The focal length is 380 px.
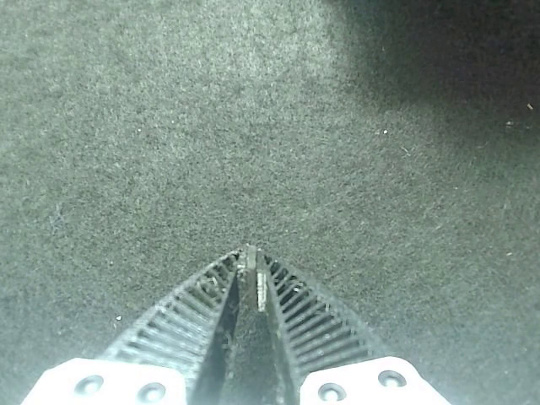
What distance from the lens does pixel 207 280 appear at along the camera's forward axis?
0.110 m

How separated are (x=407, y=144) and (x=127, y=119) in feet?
0.363

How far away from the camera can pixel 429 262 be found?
5.31 inches

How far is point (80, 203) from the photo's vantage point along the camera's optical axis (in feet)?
0.511

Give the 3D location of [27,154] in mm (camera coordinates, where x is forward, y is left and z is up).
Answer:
(163, 101, 18)

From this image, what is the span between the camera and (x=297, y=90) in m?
0.149

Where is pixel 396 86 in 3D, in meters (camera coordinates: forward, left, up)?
(0.144, -0.049, 0.041)

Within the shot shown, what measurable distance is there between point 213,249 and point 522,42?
13.7 centimetres

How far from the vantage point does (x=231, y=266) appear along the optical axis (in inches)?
4.66

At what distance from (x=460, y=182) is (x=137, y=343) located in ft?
0.382

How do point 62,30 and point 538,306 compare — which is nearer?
point 538,306

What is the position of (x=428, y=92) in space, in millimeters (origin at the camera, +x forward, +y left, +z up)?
(142, -60, 39)

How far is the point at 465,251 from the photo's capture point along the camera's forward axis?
5.26 inches

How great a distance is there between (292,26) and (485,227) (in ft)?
0.340

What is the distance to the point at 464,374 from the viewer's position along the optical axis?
12.8 centimetres

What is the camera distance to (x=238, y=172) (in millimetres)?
148

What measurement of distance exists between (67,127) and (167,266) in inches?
2.87

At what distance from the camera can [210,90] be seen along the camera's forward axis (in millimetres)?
154

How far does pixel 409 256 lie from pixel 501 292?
32 millimetres
